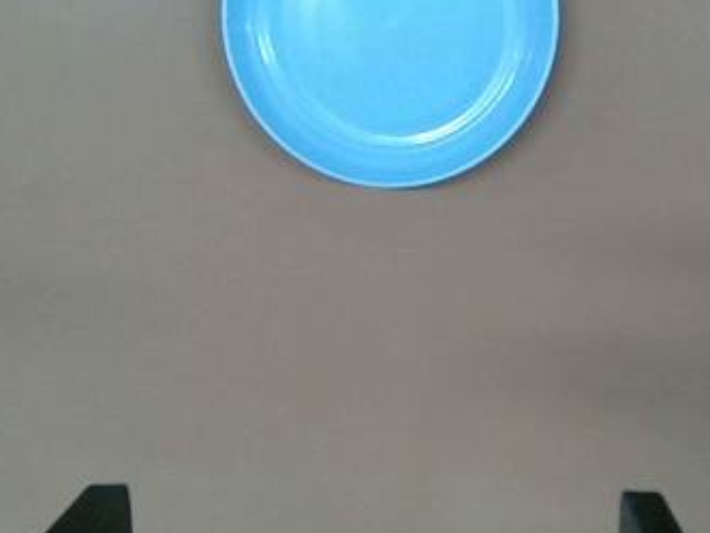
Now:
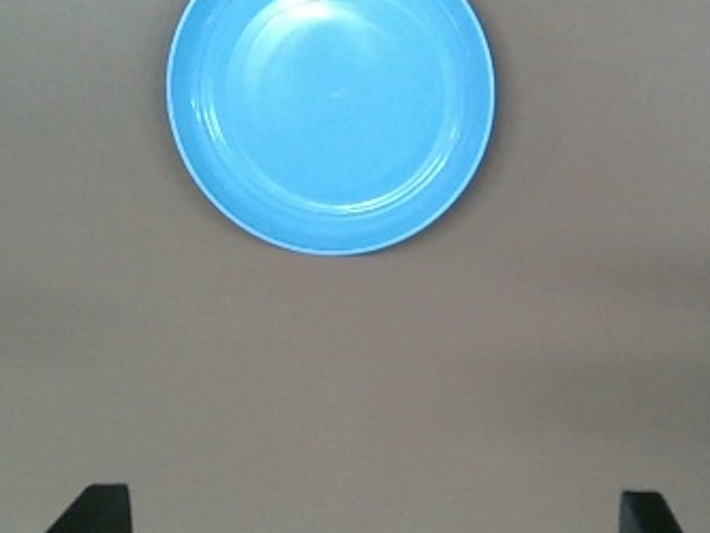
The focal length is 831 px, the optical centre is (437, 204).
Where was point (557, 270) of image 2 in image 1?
[620, 204]
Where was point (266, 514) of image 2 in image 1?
[323, 452]
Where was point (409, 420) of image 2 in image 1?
[467, 358]
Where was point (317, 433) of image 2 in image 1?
[374, 371]
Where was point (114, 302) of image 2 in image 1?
[170, 238]
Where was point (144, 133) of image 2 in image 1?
[198, 65]
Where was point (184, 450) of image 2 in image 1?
[241, 387]
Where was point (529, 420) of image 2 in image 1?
[589, 359]
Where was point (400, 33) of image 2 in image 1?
out of view
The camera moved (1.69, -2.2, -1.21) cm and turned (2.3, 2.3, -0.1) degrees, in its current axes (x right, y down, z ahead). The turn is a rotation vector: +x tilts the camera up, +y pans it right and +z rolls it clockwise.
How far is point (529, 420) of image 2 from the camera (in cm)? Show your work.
In image 1: (589, 359)
Lens distortion: small
With the camera's turn undone = (589, 359) rotated by (-2.3, -2.3, 0.1) degrees = (556, 393)
Parallax in x = 556 - 529 = 27 px
Pixels from centre = 556 - 437 = 119 px
Depth = (focal length * move right - pixels from centre * move ahead) / parallax = (831 * 1.69 - 119 * (-1.21)) / 27 = (1404.39 - (-143.99)) / 27 = 1548.38 / 27 = 57.3 cm
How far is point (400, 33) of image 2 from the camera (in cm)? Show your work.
In image 1: out of view, so can't triangulate
Estimated depth: about 51.2 cm
